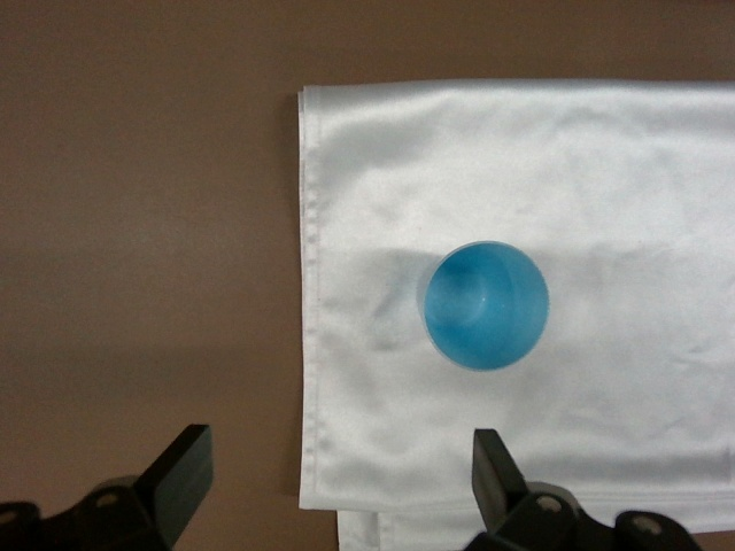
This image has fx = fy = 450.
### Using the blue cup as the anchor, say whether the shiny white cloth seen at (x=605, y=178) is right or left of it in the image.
right

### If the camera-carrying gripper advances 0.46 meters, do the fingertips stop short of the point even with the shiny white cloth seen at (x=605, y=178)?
no

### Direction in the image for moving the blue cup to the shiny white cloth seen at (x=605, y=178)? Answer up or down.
up

